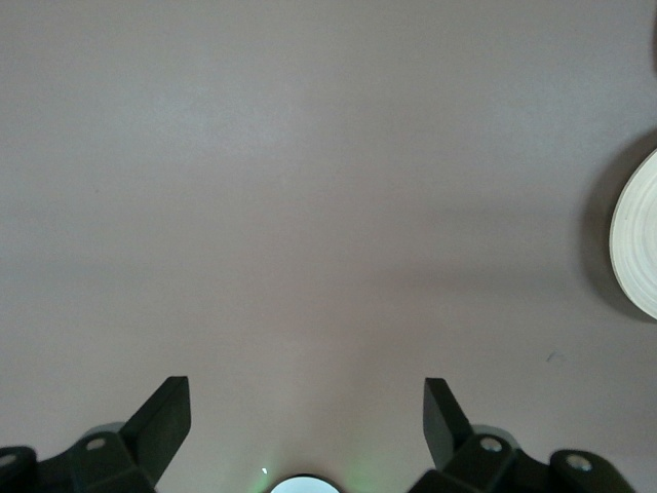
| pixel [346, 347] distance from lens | 25.3 inches |
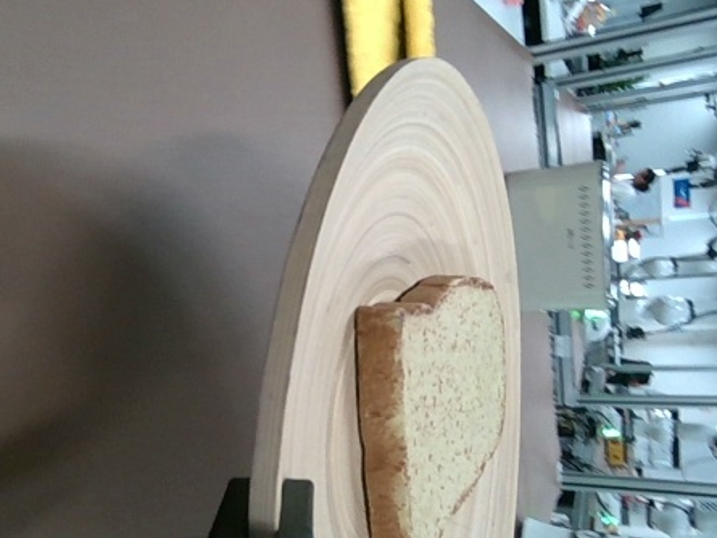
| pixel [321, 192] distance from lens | 6.4 inches |
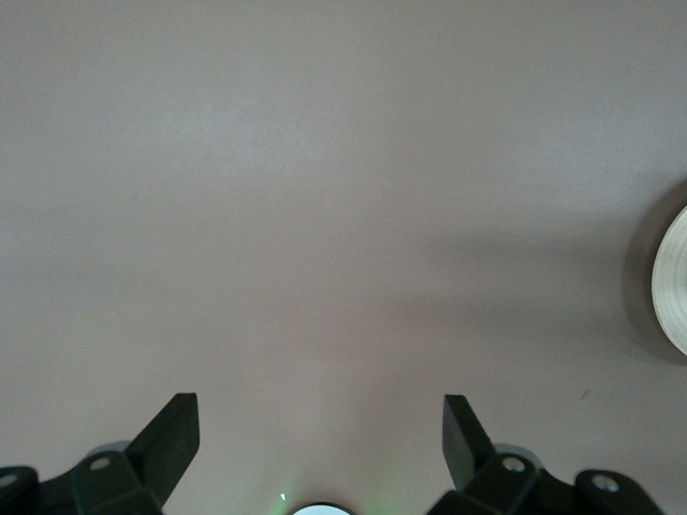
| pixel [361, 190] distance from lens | 23.7 inches |
